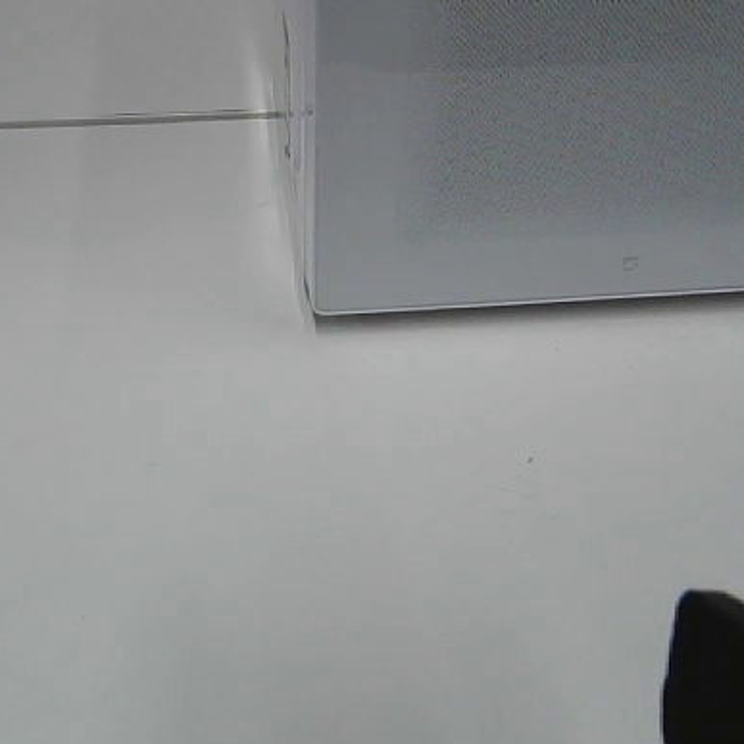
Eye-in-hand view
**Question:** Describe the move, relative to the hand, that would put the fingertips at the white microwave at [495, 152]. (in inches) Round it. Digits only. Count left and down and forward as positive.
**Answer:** (-4, -1, +14)

